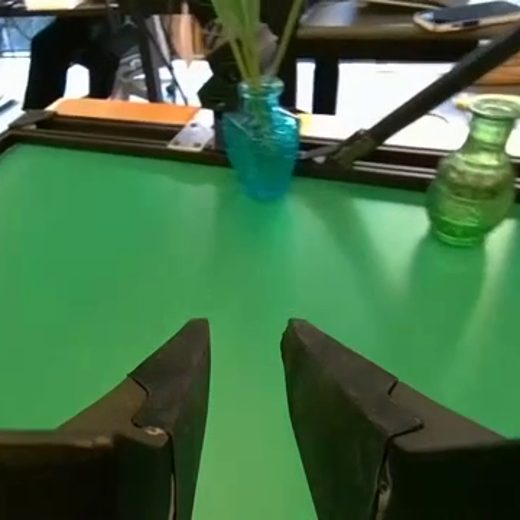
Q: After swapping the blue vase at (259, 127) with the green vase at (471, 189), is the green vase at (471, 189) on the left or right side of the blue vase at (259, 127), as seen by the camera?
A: left
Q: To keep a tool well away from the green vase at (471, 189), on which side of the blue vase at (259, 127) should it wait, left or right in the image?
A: left
